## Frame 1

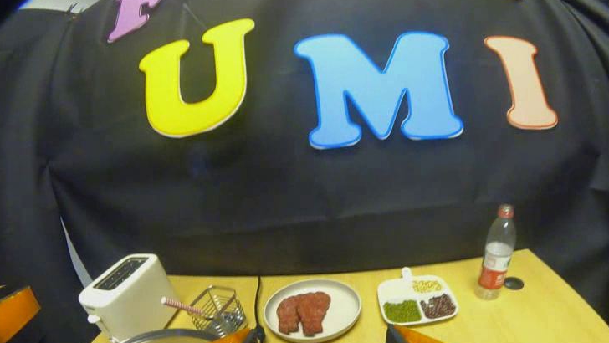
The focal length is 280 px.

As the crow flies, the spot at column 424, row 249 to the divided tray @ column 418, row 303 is 18.1 cm.
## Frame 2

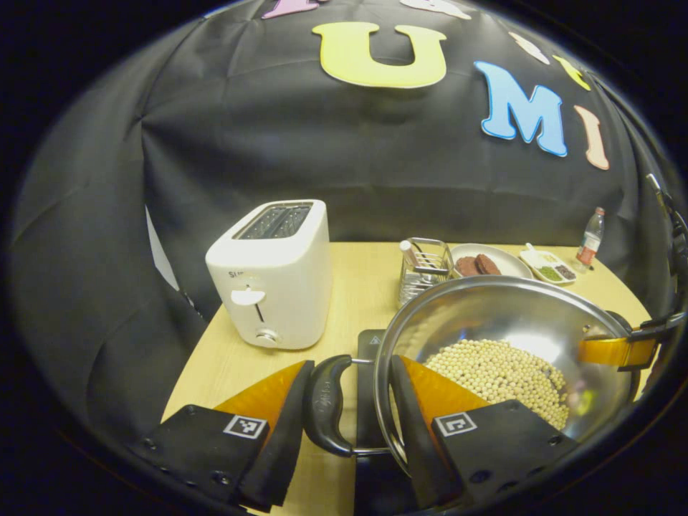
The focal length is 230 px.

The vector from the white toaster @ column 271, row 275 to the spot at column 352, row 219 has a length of 39.9 cm.
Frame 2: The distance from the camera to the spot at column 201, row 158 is 46.7 cm.
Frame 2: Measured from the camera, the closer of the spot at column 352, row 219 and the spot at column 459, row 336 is the spot at column 459, row 336.
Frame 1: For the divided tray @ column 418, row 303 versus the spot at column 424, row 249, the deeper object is the spot at column 424, row 249.
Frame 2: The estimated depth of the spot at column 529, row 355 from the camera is 17.1 cm.
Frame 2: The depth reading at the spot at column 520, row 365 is 16.1 cm.
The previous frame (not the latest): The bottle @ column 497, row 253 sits 39.6 cm from the camera.
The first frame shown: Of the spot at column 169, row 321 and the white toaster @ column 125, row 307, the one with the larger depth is the spot at column 169, row 321.
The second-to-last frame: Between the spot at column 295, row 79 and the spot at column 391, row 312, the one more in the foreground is the spot at column 391, row 312.
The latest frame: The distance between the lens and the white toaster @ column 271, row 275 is 24.1 cm.
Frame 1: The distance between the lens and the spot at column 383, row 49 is 53.0 cm.
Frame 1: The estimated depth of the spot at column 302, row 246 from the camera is 62.4 cm.
